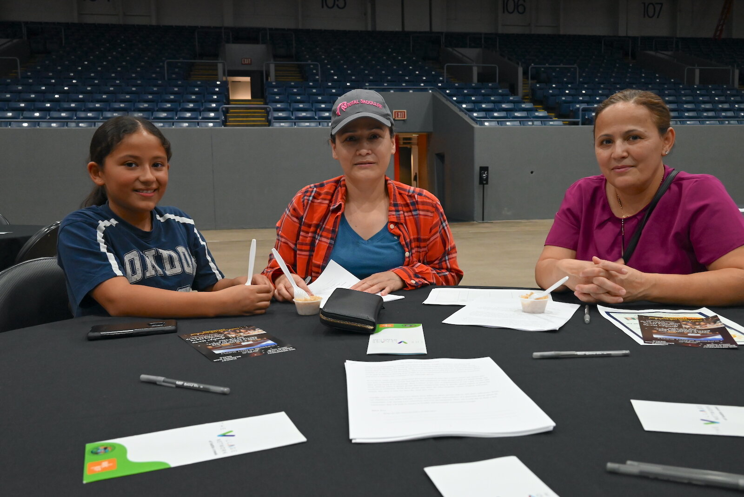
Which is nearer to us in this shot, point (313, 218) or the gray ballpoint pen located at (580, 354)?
The gray ballpoint pen located at (580, 354)
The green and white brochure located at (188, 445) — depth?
~78.5 centimeters
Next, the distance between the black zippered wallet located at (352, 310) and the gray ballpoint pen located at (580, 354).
~35.3 centimeters
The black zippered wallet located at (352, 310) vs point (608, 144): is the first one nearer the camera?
Yes
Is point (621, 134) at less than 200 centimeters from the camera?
Yes
